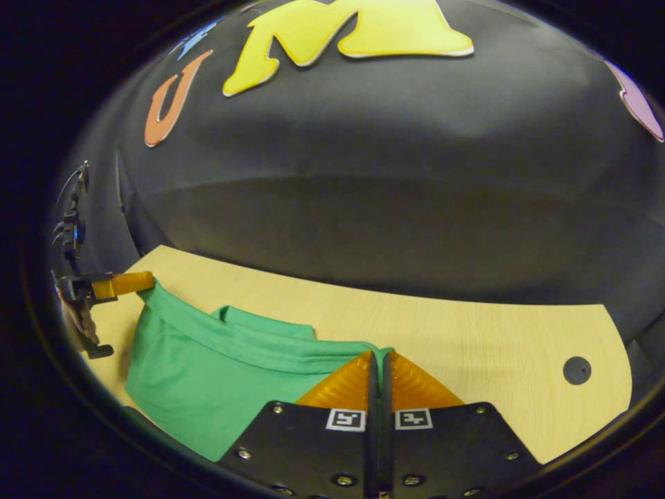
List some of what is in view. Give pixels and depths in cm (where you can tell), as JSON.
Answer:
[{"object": "shirt", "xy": [210, 378]}, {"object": "table", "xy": [488, 346], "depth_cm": 18.2}]

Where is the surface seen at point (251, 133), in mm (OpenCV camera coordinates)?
(-118, -174, 247)

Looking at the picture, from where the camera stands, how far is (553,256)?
17.3 cm

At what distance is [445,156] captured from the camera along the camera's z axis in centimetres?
17.6

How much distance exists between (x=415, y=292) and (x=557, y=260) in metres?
0.211

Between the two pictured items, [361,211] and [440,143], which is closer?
[440,143]

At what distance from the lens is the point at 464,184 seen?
183 mm

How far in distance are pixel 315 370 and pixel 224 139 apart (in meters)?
0.366

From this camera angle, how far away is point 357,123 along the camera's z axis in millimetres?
193

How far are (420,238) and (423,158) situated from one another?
0.339 feet

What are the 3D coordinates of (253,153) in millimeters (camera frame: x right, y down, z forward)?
(-114, -144, 262)

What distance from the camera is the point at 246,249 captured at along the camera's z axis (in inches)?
14.70

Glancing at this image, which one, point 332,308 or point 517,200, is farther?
point 332,308

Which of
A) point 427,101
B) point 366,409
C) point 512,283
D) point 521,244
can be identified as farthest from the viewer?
point 512,283

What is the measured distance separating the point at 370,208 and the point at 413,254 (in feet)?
0.274

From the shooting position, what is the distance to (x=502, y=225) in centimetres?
18.8

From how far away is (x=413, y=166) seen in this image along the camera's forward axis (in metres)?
0.195

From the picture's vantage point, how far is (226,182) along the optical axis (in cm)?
30.6
